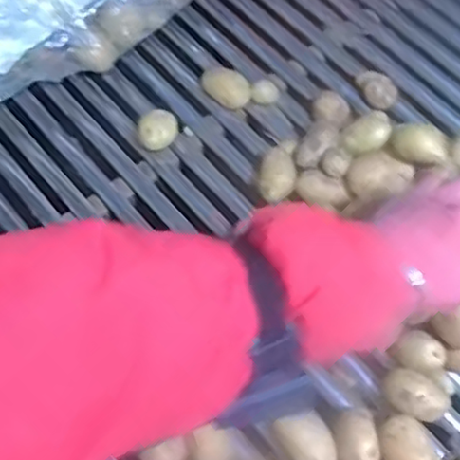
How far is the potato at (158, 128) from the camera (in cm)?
66.6
